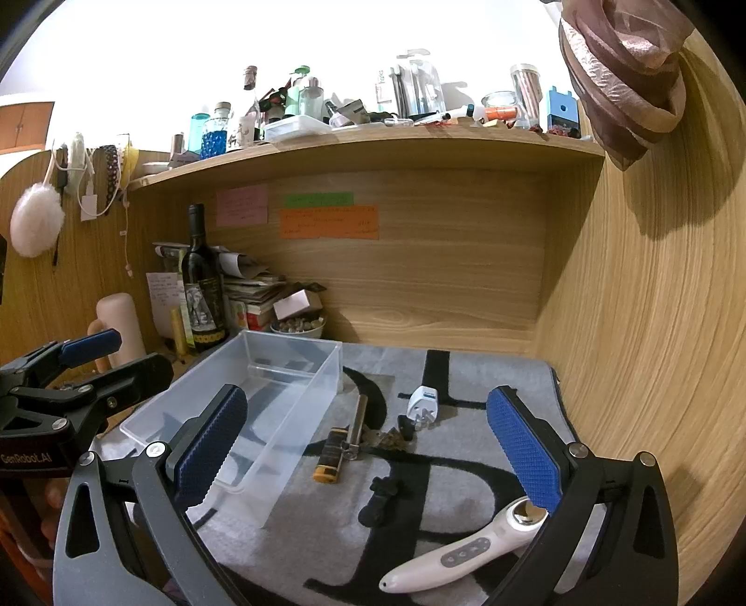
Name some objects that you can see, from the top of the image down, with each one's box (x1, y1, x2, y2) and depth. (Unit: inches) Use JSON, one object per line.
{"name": "clear plastic bin", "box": [264, 115, 331, 143], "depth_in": 10.6}
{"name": "pink sticky note", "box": [216, 184, 268, 227], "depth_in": 22.4}
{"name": "dark wine bottle", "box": [181, 204, 228, 353], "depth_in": 17.0}
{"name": "orange sticky note", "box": [280, 206, 379, 239], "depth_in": 21.0}
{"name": "clear plastic bin", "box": [120, 330, 342, 526], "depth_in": 16.5}
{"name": "black and orange tool", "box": [312, 395, 367, 483], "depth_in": 11.5}

